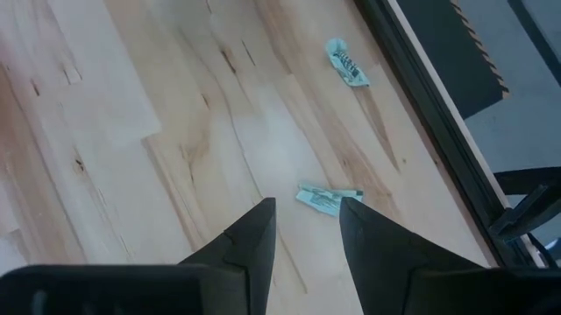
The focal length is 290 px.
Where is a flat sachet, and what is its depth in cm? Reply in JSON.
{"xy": [326, 199], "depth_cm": 24.9}
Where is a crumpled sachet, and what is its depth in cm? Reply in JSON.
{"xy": [346, 64], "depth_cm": 27.0}
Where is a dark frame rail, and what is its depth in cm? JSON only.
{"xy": [439, 114], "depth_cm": 26.4}
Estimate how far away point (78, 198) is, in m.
0.233
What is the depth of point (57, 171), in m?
0.234
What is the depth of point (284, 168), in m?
0.259
